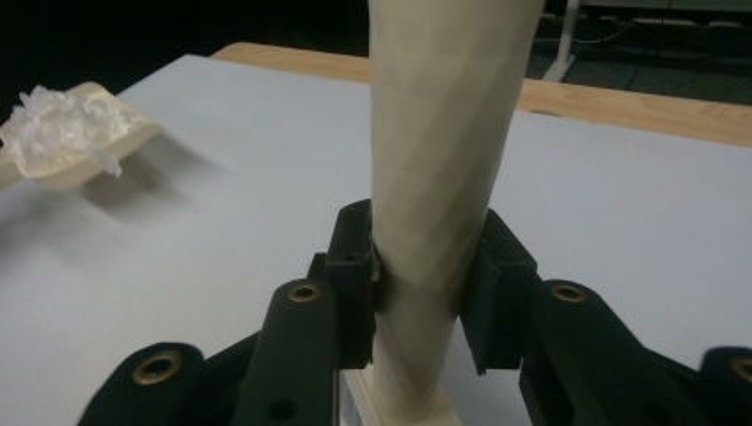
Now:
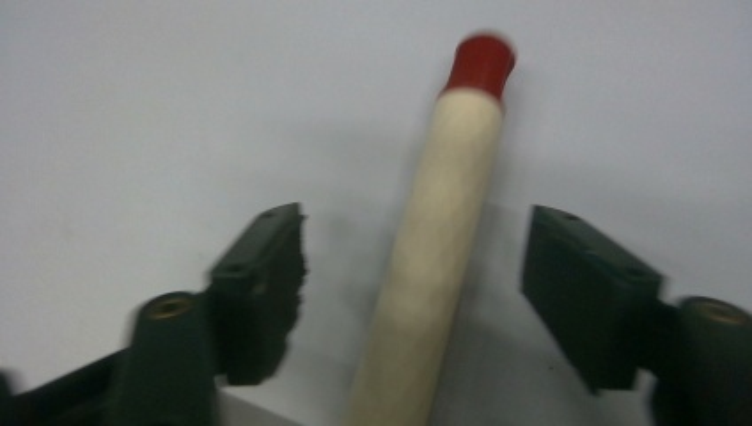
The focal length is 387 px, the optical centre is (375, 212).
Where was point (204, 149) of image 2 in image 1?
hidden
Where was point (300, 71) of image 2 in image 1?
hidden
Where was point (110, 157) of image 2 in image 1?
hidden
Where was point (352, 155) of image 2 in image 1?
hidden
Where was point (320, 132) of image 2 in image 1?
hidden
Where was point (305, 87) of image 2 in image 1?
hidden
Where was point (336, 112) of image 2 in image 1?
hidden
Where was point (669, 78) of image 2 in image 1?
[673, 246]
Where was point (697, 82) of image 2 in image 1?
[690, 250]
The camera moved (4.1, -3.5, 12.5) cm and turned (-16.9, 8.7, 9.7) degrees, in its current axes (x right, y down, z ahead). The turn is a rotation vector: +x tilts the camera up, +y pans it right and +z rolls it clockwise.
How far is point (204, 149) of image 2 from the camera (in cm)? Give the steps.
Match in image 1: hidden, so can't triangulate
Depth ≈ 15.3 cm
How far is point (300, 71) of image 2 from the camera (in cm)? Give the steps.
Match in image 1: hidden, so can't triangulate
Depth ≈ 16.5 cm
